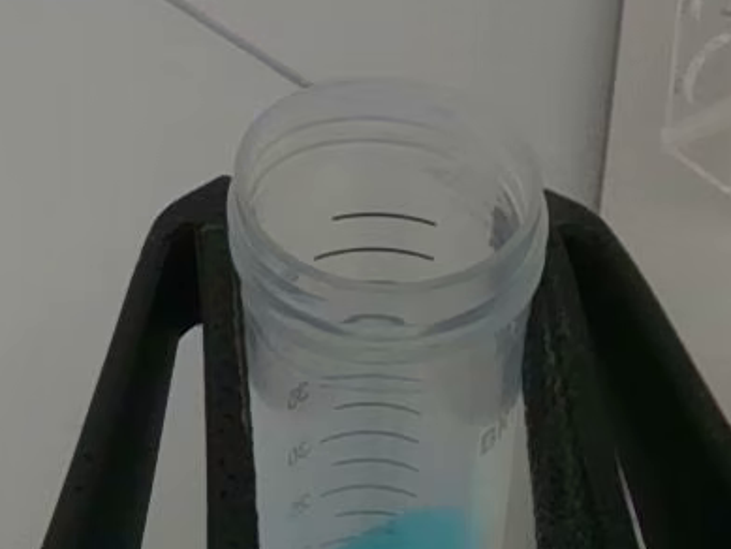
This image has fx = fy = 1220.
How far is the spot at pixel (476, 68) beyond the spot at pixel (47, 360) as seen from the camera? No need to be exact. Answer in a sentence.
Depth difference is 0.17 m.
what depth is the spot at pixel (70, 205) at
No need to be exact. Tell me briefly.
Depth: 0.40 m.
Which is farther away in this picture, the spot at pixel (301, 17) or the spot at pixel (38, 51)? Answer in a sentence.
The more distant is the spot at pixel (301, 17).
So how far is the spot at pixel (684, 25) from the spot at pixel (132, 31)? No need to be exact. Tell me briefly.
About 0.20 m apart.
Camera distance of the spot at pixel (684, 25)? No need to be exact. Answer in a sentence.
It's about 0.45 m away.
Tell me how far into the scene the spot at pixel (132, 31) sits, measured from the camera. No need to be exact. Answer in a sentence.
It's roughly 0.43 m from the lens.
